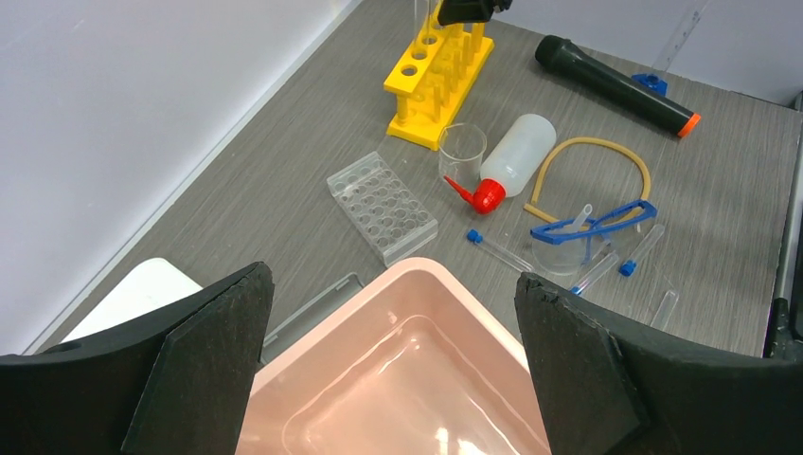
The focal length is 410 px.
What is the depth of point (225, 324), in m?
0.109
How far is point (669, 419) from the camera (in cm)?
6.5
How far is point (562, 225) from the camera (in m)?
0.481
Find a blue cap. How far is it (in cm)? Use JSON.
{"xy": [628, 267], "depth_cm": 46.6}
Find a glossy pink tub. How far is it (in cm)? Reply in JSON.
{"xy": [402, 381], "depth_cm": 42.7}
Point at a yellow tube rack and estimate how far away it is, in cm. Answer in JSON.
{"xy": [430, 80], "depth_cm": 53.9}
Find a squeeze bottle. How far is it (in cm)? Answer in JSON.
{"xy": [514, 160], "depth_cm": 49.5}
